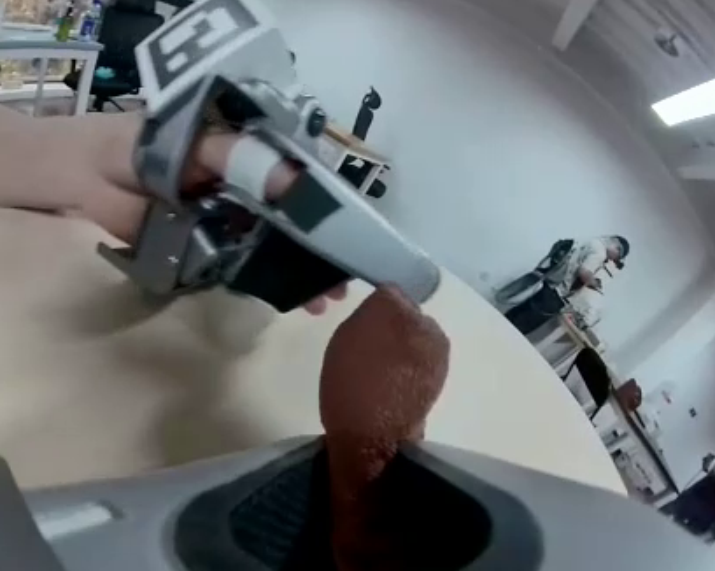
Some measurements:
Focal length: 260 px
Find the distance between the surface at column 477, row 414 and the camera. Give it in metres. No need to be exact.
I'd say 0.27 metres.
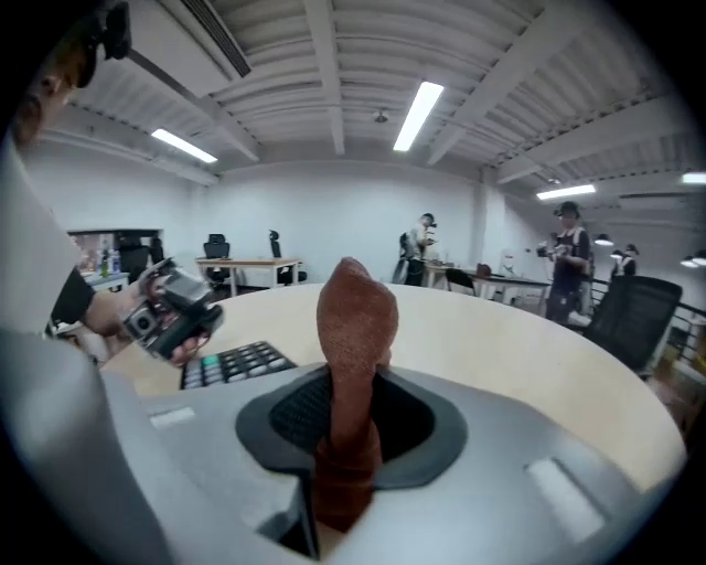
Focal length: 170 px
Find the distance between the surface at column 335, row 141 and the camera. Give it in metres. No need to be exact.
I'd say 2.41 metres.
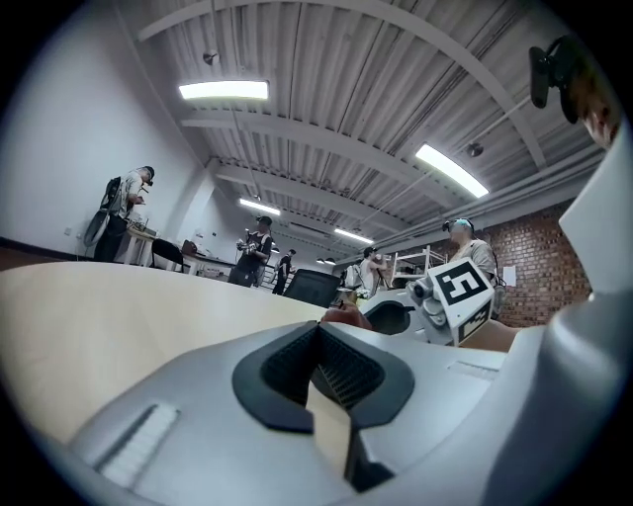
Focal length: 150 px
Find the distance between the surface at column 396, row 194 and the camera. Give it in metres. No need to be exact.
I'd say 2.92 metres.
